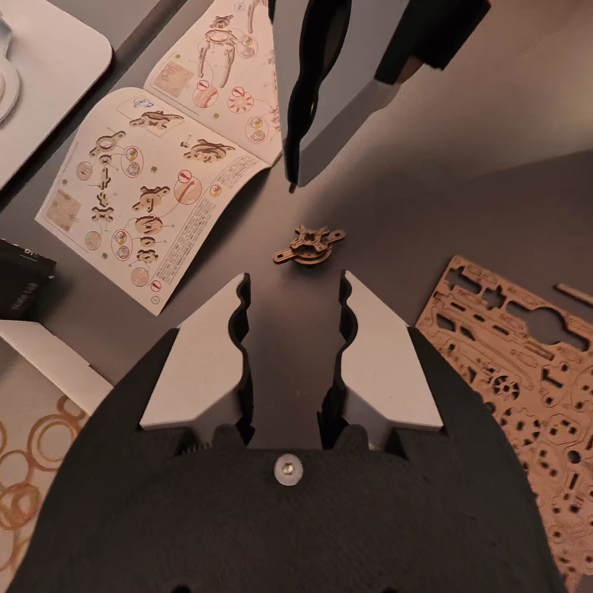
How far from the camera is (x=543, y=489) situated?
0.502 feet

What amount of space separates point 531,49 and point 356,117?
0.719ft

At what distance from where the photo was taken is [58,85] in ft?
0.732

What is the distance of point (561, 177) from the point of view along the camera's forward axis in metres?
0.182

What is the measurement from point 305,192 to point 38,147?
24.2cm

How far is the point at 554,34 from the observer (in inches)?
7.83

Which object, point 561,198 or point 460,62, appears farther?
point 460,62

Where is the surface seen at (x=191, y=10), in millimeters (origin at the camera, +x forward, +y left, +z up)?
(229, 96, 264)

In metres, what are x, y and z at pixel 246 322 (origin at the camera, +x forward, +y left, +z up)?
(0.120, 0.024, -0.012)

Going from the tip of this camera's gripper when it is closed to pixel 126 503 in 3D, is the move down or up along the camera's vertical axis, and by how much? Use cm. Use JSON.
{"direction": "down", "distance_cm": 5.2}

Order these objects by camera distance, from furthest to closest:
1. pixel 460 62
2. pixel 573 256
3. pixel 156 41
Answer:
pixel 156 41, pixel 460 62, pixel 573 256

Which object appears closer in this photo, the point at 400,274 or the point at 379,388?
the point at 379,388

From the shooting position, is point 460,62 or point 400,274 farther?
point 460,62

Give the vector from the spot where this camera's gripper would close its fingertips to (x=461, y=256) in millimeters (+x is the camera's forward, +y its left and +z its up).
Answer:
(27, -120, 14)

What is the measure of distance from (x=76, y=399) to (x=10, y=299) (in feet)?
0.296

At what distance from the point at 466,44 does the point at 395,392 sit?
0.957ft

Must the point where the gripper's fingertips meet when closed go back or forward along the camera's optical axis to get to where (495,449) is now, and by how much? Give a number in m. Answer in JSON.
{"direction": "back", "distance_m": 0.096}

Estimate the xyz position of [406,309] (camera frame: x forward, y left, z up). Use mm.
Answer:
(177, -78, -9)

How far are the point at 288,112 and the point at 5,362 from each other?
0.865 feet

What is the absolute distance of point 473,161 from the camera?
18.9 centimetres

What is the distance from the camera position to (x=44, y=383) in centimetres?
18.5

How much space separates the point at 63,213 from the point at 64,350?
4.32 inches

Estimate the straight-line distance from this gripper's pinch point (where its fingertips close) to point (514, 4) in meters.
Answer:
0.295

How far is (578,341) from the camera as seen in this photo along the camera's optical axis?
16.6cm

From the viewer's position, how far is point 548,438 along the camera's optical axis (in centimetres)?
15.7

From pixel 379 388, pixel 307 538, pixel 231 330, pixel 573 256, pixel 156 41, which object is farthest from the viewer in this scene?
pixel 156 41

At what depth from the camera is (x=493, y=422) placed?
62 millimetres
